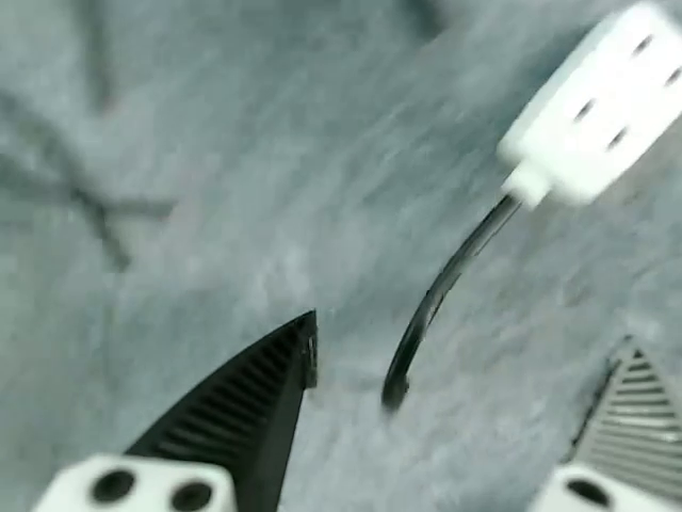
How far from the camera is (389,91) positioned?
0.470 ft

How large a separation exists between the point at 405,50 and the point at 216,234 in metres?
0.084

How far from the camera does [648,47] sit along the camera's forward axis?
0.388 feet

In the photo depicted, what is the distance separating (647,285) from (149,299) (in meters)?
0.176

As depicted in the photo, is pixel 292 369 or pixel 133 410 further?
pixel 133 410

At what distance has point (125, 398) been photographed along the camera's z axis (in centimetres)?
19.6

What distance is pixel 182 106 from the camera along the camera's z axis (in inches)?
5.82

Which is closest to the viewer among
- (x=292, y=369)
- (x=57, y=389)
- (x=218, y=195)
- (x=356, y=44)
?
(x=292, y=369)

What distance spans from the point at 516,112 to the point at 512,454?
0.448 feet

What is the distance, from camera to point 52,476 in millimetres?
217

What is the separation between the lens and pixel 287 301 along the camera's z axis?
0.173 m

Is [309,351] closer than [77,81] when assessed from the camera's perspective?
Yes

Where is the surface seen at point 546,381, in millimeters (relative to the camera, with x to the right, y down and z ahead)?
(78, 47, 183)

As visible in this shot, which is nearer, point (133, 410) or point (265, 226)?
point (265, 226)

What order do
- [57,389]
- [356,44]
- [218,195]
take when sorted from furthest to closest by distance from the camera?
[57,389] > [218,195] > [356,44]

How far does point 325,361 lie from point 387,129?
3.50 inches

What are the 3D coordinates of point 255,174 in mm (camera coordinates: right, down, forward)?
(-27, -26, 155)

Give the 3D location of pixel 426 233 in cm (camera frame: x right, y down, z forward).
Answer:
(2.9, -0.8, 16.2)

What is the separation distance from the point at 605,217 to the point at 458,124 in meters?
0.058

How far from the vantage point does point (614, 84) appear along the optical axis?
12.2 centimetres

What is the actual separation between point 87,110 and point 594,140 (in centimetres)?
14.8

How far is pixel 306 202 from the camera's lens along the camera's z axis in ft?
0.519

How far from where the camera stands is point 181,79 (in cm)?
14.5
